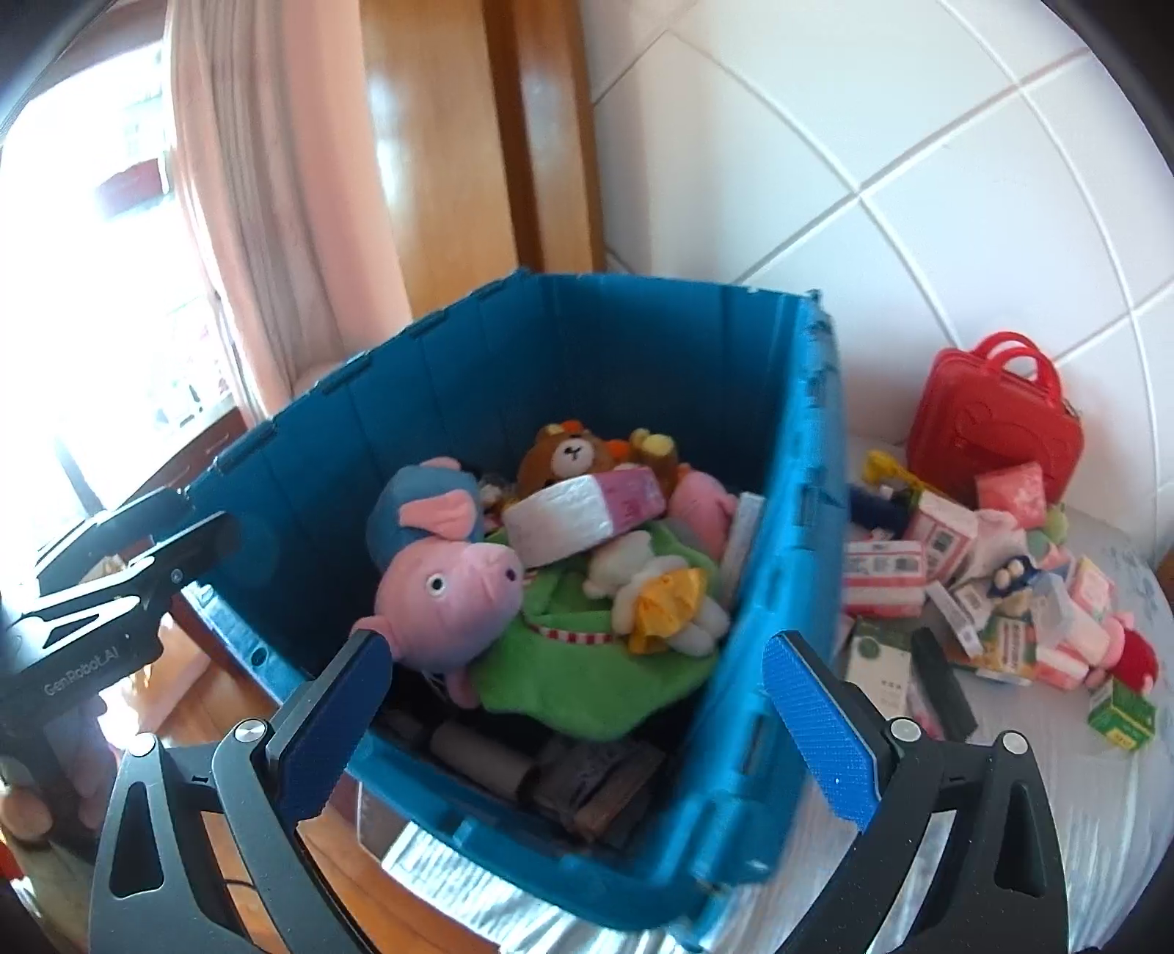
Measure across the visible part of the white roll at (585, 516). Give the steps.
True size ≈ 5.0 cm
Opposite edges: (569, 479), (597, 545)
Size in pixels = sqrt((597 - 569)^2 + (545 - 479)^2) = 72 px
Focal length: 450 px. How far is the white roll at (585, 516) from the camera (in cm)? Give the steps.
Distance = focal length * true size / size in pixels = 450 * 5.0 / 72 = 31.2 cm
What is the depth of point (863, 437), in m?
0.710
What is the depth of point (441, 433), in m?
0.453
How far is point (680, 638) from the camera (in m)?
0.281
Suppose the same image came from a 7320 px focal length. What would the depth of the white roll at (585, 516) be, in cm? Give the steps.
Distance = focal length * true size / size in pixels = 7320 * 5.0 / 72 = 508.3 cm
